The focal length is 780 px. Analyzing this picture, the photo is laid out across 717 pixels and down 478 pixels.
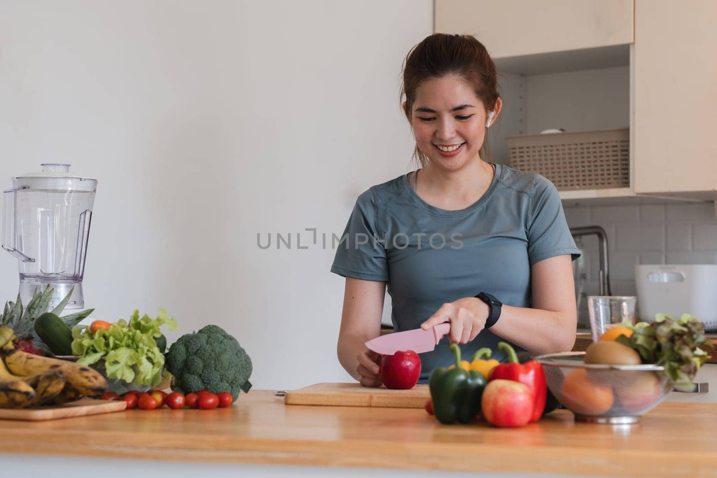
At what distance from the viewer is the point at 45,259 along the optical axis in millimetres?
2133

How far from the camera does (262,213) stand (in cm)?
269

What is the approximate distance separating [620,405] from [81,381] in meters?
0.78

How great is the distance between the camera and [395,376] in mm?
1396

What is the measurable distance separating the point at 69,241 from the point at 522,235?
1256 mm

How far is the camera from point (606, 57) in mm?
2857

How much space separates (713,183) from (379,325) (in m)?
1.40

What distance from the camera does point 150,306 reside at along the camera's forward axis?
258 centimetres

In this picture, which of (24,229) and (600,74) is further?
(600,74)

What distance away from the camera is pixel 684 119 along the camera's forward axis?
2.57 metres

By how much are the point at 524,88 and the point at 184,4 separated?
4.47 feet

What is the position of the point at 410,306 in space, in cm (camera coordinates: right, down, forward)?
(12, 15, 174)

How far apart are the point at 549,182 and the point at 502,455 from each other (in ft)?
3.13

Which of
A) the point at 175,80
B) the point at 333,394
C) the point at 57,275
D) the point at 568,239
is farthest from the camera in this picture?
the point at 175,80

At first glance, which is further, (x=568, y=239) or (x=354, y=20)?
(x=354, y=20)

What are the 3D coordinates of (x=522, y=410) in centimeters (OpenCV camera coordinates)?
(22, 23, 103)

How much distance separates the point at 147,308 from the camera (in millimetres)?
2578

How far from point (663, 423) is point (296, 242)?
1.75 metres

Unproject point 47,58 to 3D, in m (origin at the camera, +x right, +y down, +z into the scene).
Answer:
(-0.94, -0.55, 2.37)

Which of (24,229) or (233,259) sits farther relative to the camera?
(233,259)

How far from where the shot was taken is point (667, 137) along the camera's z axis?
260cm

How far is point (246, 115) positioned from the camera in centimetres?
268

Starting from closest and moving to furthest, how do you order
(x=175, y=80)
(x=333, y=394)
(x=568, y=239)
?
(x=333, y=394), (x=568, y=239), (x=175, y=80)
